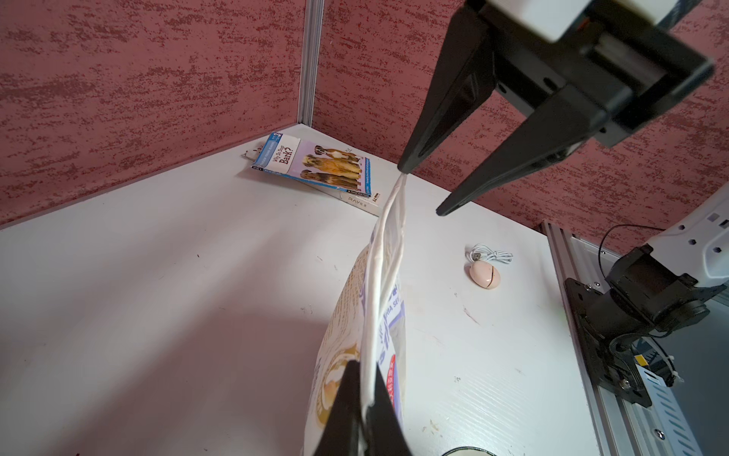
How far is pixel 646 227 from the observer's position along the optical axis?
1.903ft

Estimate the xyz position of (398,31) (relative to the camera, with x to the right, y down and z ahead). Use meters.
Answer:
(0.085, -0.432, 0.606)

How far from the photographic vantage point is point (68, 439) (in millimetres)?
193

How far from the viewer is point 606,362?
36.1 cm

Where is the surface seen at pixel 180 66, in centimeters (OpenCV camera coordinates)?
(-31.0, -25.6, 43.6)

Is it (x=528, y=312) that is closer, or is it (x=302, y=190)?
(x=528, y=312)

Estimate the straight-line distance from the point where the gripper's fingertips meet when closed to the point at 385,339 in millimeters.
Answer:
25

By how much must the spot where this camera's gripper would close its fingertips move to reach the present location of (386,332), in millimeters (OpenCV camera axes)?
(11, -4, 25)

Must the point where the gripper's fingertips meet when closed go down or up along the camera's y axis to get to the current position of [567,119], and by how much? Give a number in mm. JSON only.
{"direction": "up", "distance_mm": 92}

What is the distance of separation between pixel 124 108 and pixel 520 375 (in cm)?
66.5

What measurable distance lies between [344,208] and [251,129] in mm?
348

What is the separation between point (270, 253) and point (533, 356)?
1.285 ft

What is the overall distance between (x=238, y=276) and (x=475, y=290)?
357mm

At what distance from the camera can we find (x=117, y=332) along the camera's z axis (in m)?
0.251

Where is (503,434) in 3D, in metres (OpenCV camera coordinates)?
(0.149, 0.206, 0.270)

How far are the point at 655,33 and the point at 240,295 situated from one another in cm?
36.7

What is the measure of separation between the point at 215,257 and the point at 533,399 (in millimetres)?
432

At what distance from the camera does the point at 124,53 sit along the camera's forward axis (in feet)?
1.186

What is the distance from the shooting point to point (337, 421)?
0.217 feet

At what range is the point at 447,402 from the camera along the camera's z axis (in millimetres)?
280

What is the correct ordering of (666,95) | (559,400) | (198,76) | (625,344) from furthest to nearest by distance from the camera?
(198,76) > (625,344) > (559,400) > (666,95)

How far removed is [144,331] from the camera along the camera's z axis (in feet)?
0.846

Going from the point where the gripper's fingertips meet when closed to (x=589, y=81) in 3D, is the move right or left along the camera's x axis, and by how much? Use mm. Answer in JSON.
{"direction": "right", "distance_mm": 91}

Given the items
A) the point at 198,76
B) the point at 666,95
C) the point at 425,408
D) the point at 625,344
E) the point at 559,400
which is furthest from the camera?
the point at 198,76

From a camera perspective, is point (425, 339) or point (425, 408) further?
point (425, 339)

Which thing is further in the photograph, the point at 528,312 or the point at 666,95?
the point at 528,312

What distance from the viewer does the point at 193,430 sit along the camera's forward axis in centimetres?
21.3
